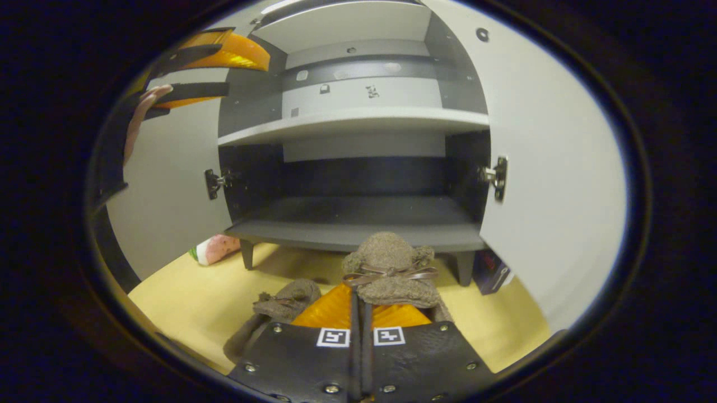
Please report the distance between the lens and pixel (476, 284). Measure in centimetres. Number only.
26.1

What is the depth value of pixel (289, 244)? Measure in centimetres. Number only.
25.6

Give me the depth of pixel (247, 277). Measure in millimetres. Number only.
313

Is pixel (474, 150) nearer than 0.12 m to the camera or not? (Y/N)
N

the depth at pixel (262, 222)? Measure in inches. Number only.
12.4

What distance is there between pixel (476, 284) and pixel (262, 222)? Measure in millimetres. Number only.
442

